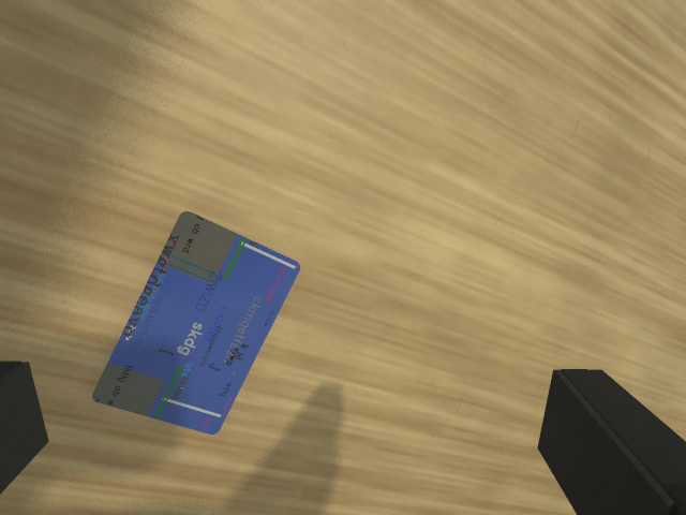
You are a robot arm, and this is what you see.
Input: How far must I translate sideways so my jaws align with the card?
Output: left by 0.051 m
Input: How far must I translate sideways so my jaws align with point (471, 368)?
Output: right by 0.079 m
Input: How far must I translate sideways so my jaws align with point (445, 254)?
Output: right by 0.061 m
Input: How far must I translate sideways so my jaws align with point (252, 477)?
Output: left by 0.032 m
